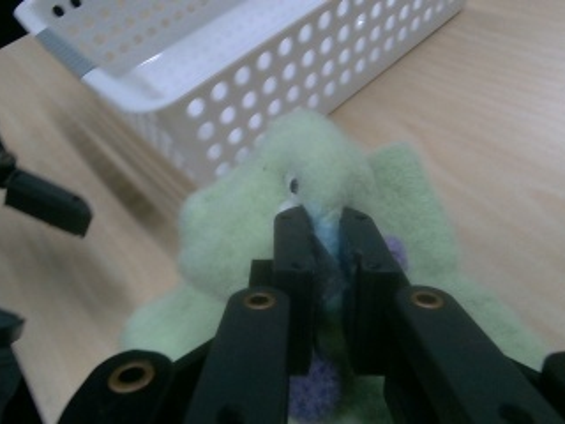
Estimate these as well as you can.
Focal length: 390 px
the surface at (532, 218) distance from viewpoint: 19.5 cm
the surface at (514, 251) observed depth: 18.6 cm
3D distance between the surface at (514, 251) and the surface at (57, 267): 25.7 cm
